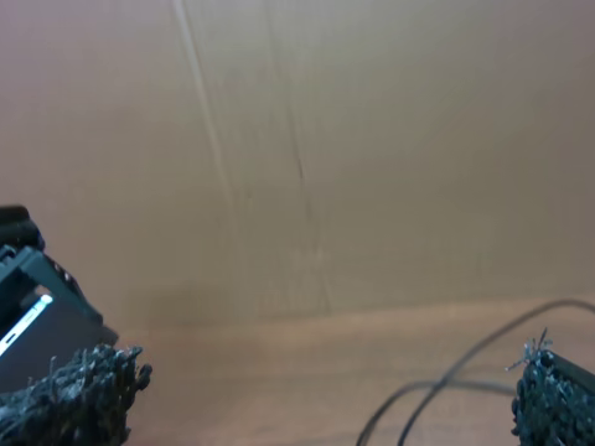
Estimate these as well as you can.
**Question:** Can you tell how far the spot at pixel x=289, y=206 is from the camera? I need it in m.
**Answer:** 0.686 m

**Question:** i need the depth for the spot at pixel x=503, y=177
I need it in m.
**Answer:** 0.573 m

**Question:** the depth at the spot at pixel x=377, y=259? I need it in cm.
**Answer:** 67.4 cm

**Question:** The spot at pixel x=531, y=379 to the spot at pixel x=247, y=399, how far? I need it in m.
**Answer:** 0.541 m

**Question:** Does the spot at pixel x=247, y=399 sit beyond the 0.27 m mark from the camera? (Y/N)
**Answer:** Y

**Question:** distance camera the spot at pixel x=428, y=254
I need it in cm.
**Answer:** 64.7 cm

